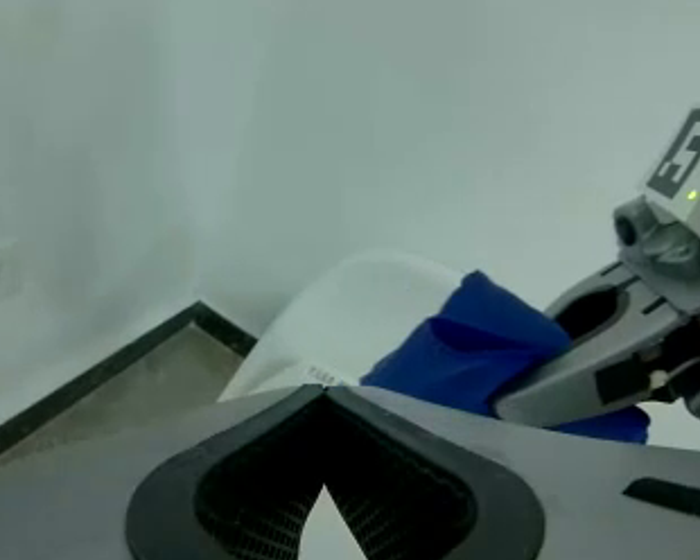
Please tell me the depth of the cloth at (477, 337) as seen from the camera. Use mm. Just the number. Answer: 171
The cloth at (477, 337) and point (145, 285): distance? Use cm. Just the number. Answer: 77.3
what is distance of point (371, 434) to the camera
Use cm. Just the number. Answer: 8.5
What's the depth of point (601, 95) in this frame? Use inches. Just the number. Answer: 23.3
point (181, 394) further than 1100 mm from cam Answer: No.
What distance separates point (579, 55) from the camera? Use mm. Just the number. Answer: 572
